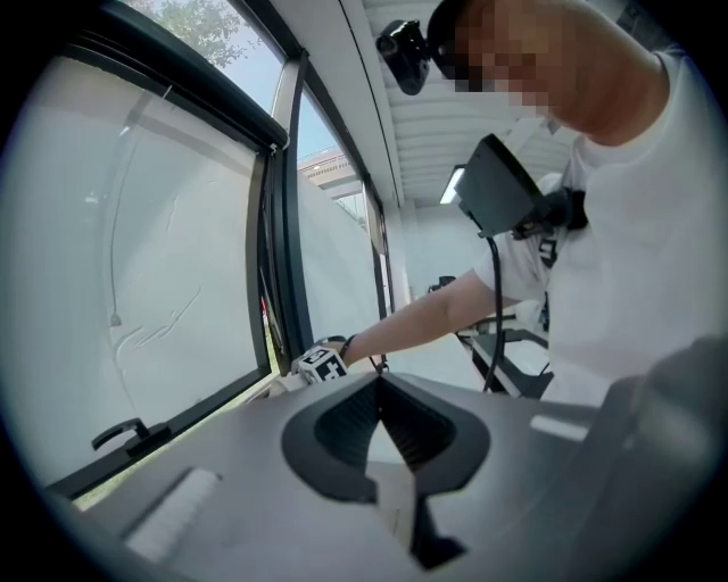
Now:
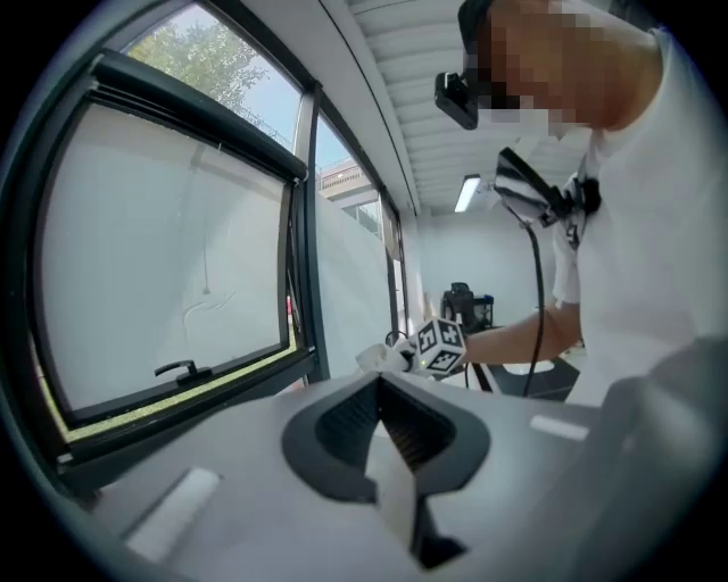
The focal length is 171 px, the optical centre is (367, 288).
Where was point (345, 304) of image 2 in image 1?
[334, 307]
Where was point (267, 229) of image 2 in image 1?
[232, 212]
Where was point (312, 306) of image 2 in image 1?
[297, 318]
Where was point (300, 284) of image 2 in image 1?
[279, 287]
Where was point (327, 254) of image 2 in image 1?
[311, 247]
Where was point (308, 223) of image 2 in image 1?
[289, 204]
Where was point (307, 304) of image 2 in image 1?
[290, 311]
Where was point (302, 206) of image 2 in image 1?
[279, 183]
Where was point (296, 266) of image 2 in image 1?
[272, 264]
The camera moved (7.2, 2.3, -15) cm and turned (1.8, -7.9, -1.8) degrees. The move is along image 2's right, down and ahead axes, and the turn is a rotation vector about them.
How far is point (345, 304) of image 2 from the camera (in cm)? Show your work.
Same point in image 1: (334, 307)
Lens distortion: small
Without the rotation = (334, 307) rotated by (-1.8, 7.9, 1.8) degrees = (357, 311)
Disparity in x = 357 − 345 = 12 px
Pixels from centre = 357 − 367 = -10 px
Depth = (focal length × move right − pixels from centre × move ahead) / disparity = (171 × 7.2 − (-10) × (-15)) / 12 = (1231.2 − 150) / 12 = 1081.2 / 12 = 90.1 cm
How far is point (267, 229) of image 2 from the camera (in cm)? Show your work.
Same point in image 1: (232, 212)
Lens distortion: too large to triangulate
Depth by eye ≈ 53.9 cm
